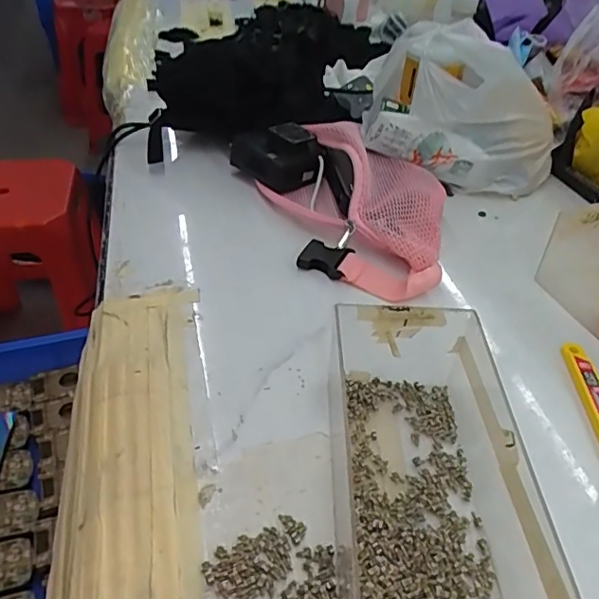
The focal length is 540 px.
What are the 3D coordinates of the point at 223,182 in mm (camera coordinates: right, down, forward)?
(-86, -131, 602)

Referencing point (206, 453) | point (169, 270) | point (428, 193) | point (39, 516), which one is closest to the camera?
point (206, 453)

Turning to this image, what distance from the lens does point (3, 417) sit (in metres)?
0.648

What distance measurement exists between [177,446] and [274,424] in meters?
0.063

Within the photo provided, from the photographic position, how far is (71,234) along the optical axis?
1.007 meters

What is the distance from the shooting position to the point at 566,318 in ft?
1.441

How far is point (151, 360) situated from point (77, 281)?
119.1 centimetres

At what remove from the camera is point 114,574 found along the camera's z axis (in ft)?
0.877

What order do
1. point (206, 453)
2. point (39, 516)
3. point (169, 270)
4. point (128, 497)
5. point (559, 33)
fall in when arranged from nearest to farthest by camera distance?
point (128, 497), point (206, 453), point (169, 270), point (39, 516), point (559, 33)

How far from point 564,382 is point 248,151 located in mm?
380

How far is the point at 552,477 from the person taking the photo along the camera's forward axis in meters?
0.318

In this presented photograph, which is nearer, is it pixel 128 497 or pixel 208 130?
pixel 128 497

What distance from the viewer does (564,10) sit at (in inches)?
27.31

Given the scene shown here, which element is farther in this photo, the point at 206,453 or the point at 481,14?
the point at 481,14

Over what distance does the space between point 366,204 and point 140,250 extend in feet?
0.681

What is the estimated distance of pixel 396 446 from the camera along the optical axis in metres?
0.337

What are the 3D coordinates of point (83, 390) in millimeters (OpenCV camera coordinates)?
(-146, 61, 364)

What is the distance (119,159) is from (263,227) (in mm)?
209

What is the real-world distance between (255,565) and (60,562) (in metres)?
0.102

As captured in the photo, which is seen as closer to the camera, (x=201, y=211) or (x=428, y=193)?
(x=428, y=193)

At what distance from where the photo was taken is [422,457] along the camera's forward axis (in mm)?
331

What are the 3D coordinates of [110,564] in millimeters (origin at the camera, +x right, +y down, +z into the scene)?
(-96, 134, 271)

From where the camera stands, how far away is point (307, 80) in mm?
627
